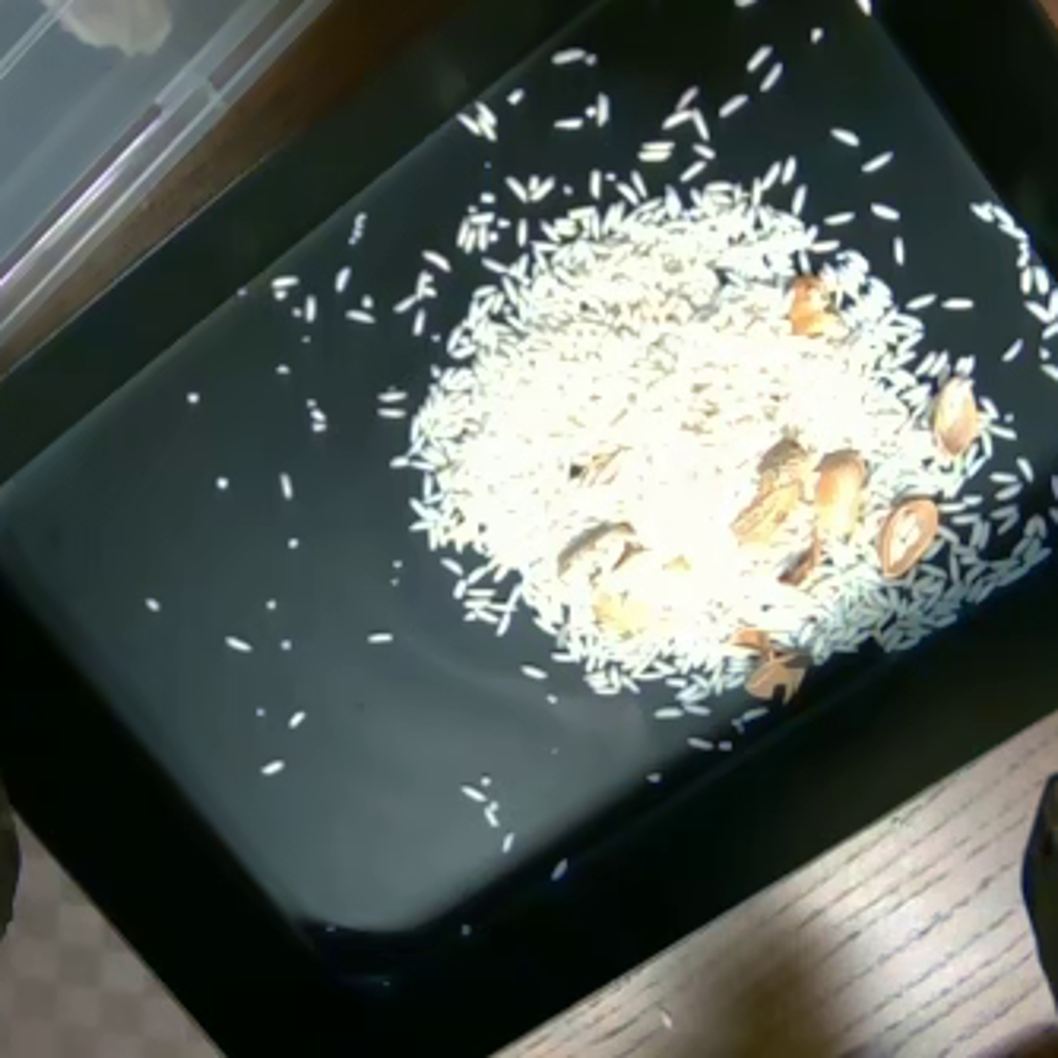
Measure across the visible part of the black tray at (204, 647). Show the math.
True span ≈ 19.0 cm
Edge pixels: (323, 122), (806, 863)
Span in the image = √((806 − 323)² + (863 − 122)²) = 885 px
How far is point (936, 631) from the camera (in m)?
0.246
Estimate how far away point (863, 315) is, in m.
0.234
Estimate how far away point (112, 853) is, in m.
0.249
